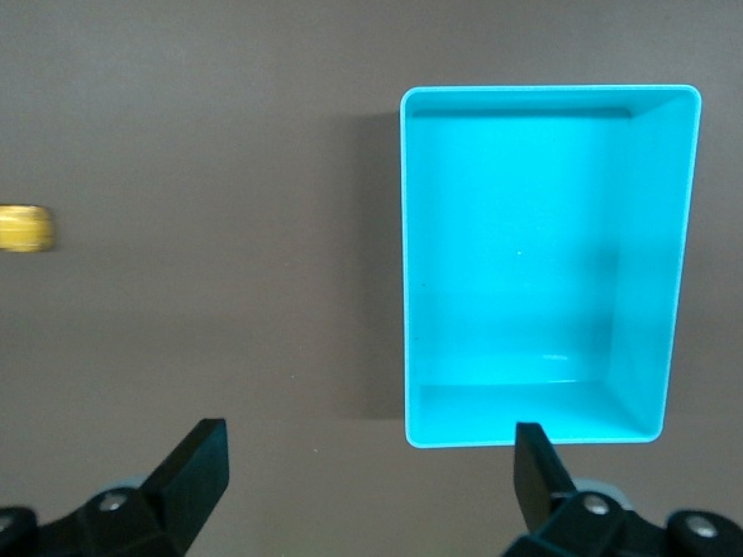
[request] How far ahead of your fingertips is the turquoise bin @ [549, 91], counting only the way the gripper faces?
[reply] Roughly 9.7 inches
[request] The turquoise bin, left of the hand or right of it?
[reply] Right
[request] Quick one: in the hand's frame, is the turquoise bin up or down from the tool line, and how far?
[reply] Up: 6.4 inches
